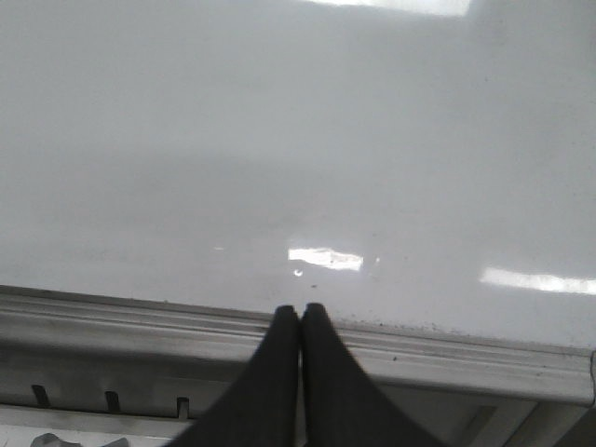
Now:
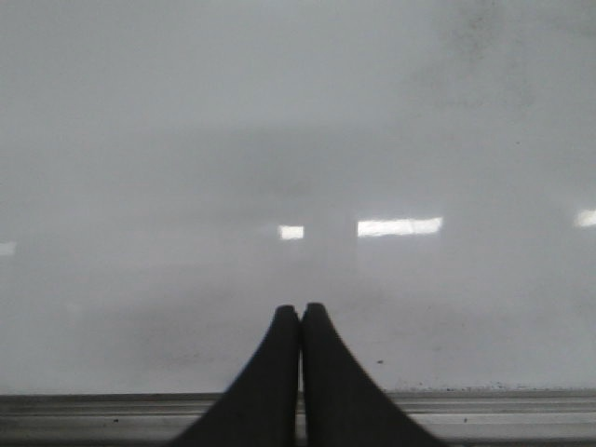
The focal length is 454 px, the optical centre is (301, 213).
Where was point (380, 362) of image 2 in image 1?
[314, 287]
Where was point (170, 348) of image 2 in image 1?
[74, 240]
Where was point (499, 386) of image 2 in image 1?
[433, 328]
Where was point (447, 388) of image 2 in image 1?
[380, 324]
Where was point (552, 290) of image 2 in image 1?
[498, 235]
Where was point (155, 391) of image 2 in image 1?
[45, 287]
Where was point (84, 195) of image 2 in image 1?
[2, 43]
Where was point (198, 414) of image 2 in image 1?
[95, 319]
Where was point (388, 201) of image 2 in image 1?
[350, 117]
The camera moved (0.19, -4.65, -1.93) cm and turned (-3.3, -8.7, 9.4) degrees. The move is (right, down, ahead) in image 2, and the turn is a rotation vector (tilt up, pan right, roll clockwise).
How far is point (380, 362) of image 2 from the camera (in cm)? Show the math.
Same point in image 1: (314, 287)
Lens distortion: small
Corrected for the turn = (314, 287) rotated by (3.3, 8.7, -9.4) degrees = (393, 253)
Disparity in y = 253 - 362 = -109 px
Pixels from centre = 253 - 213 = 40 px
Depth = (focal length · move down - pixels from centre · move ahead) / disparity = (454 · (-4.65) - 40 · (-1.93)) / (-109) = (-2111.1 - (-77.2)) / (-109) = -2033.9 / (-109) = 18.7 cm
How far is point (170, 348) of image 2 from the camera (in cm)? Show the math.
Same point in image 1: (74, 240)
Lens distortion: small
Corrected for the turn = (74, 240) rotated by (3.3, 8.7, -9.4) degrees = (160, 242)
Disparity in y = 242 - 348 = -106 px
Pixels from centre = 242 - 213 = 29 px
Depth = (focal length · move down - pixels from centre · move ahead) / disparity = (454 · (-4.65) - 29 · (-1.93)) / (-106) = (-2111.1 - (-55.97)) / (-106) = -2055.13 / (-106) = 19.4 cm
